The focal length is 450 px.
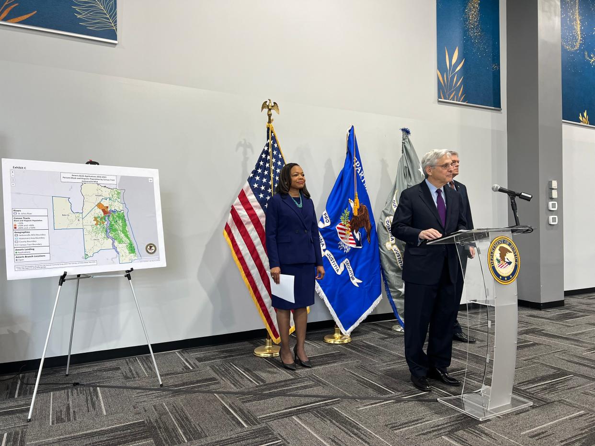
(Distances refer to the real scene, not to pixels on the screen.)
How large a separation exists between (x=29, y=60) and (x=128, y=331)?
7.72 ft

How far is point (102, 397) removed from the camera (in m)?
2.91

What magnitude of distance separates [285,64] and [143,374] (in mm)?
3175

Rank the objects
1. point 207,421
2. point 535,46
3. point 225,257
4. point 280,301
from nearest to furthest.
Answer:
point 207,421 < point 280,301 < point 225,257 < point 535,46

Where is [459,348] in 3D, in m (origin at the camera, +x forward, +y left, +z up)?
(3.91, -1.41, -1.09)

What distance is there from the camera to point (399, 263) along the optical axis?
15.1 ft

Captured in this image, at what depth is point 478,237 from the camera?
2.47 meters

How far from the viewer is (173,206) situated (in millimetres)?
4059

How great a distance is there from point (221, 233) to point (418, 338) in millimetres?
2118

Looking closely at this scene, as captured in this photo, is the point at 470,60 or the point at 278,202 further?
the point at 470,60

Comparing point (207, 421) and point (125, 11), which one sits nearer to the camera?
point (207, 421)

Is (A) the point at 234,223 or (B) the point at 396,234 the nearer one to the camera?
(B) the point at 396,234

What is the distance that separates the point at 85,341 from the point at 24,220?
1.32m

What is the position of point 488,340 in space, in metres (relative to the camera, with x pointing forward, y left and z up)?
(2.48, -1.06, -0.65)

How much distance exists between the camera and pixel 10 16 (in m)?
3.52

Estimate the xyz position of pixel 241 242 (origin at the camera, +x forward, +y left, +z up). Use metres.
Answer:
(3.94, 0.49, -0.17)

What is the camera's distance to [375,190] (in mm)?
5082

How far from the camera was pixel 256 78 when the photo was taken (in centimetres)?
443

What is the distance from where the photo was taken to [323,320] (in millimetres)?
4723

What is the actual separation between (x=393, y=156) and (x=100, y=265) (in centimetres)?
341

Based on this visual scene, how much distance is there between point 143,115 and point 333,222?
6.58 feet

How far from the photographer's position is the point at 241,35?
435 centimetres

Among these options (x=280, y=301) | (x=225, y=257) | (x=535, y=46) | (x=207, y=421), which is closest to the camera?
(x=207, y=421)
